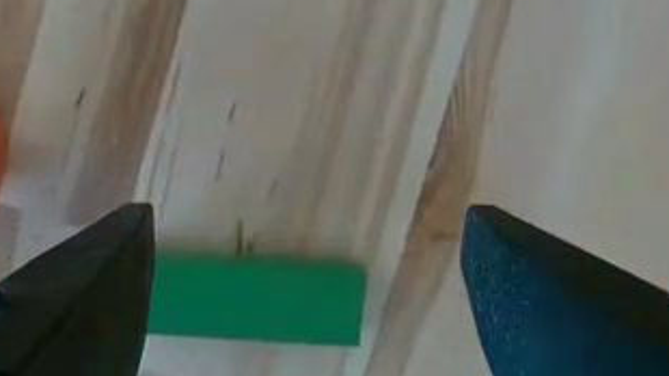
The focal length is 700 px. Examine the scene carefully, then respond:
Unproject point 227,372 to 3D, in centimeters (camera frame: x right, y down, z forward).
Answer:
(-3.6, 6.0, 23.5)

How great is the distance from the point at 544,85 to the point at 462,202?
0.147 ft

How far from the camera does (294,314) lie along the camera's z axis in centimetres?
21.8

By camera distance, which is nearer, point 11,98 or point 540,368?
point 540,368

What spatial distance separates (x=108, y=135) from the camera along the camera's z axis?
0.220m

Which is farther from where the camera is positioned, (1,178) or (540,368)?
(1,178)

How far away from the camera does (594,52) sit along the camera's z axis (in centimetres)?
22.6

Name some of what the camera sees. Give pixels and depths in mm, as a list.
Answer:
- green bar (253, 301): 217 mm

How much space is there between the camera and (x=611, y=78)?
22.8cm

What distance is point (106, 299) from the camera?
0.254ft

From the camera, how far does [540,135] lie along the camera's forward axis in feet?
0.752

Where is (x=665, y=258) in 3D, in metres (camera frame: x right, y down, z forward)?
(0.105, 0.022, 0.238)

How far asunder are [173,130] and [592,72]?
134mm

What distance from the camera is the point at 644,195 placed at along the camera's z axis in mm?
235

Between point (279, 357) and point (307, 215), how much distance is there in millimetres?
48

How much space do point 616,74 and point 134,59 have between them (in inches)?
6.01

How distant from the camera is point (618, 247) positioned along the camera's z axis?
23.7cm
